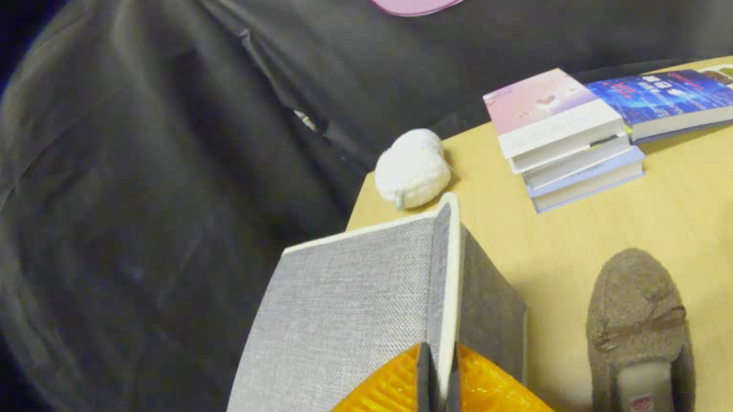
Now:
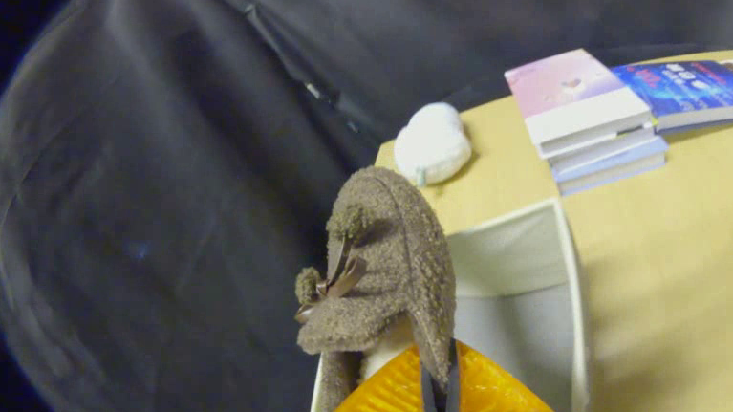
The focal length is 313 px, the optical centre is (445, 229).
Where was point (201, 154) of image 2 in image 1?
[190, 171]
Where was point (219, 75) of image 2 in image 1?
[212, 98]
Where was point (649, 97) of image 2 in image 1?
[623, 107]
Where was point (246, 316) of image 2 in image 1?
[225, 333]
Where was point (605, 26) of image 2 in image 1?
[583, 44]
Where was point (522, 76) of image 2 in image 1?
[499, 98]
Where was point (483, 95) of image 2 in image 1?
[467, 122]
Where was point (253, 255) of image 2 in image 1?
[236, 273]
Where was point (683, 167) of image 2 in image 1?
[663, 176]
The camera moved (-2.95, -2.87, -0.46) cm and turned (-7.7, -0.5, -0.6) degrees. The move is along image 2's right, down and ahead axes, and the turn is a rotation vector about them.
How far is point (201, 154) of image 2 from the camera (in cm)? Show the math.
In image 1: (190, 171)
Lens distortion: too large to triangulate
Estimated depth ~ 39.7 cm
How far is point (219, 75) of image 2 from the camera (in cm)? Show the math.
In image 1: (212, 98)
Lens distortion: too large to triangulate
Estimated depth ~ 43.2 cm
